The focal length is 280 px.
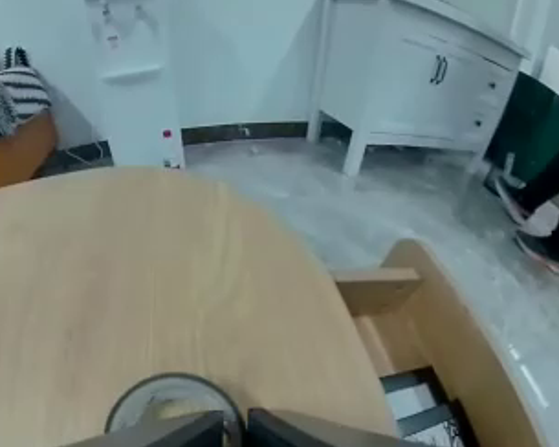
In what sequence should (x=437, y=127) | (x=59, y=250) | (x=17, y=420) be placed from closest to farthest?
(x=17, y=420)
(x=59, y=250)
(x=437, y=127)

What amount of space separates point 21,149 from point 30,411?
3.605 feet

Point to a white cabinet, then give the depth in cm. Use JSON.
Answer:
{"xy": [411, 70], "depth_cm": 105.9}

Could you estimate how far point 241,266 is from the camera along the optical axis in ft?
0.571

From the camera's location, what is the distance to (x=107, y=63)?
2.684 feet

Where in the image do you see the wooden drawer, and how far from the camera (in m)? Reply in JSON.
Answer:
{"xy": [457, 341], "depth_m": 0.226}

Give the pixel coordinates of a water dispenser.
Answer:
[125, 6]

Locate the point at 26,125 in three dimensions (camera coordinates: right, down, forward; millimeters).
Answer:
(-902, -418, 779)

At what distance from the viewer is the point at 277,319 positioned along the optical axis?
0.145 m

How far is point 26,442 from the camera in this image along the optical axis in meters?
0.066

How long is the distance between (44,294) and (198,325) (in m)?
0.105

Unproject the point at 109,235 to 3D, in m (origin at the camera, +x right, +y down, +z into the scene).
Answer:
(-0.126, 0.005, 0.183)

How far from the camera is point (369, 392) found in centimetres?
11.7

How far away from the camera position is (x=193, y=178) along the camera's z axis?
0.852ft

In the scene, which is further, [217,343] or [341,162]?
[341,162]

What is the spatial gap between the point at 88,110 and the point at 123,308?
54.38 inches

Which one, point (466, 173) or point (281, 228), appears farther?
point (466, 173)

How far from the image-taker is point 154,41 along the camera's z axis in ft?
2.786

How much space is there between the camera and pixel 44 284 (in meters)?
0.138

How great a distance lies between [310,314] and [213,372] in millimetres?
64
